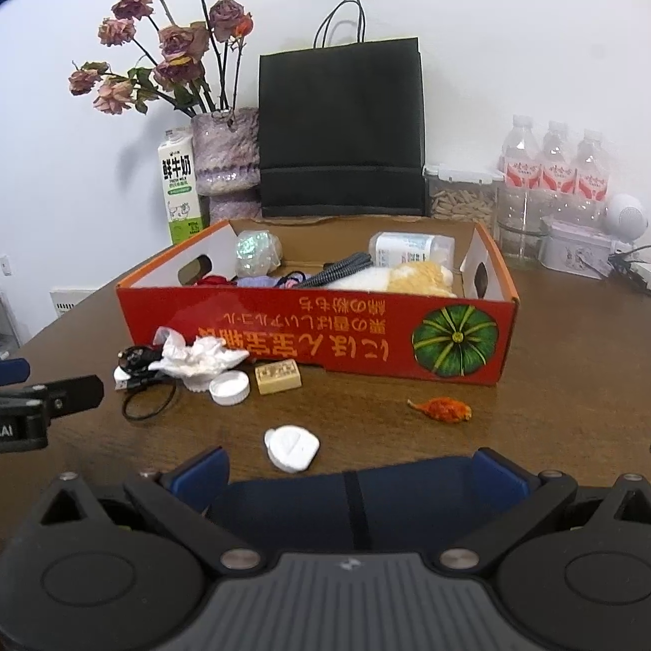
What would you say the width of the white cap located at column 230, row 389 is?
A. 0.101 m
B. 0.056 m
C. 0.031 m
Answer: C
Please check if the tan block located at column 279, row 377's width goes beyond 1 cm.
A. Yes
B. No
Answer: A
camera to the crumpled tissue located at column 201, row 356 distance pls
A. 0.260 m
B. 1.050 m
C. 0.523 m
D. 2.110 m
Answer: A
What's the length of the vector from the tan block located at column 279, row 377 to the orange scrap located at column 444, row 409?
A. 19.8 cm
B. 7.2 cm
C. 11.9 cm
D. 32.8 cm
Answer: C
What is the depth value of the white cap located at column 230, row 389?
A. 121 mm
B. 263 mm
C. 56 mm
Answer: B
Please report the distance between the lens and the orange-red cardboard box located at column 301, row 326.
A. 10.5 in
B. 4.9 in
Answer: A
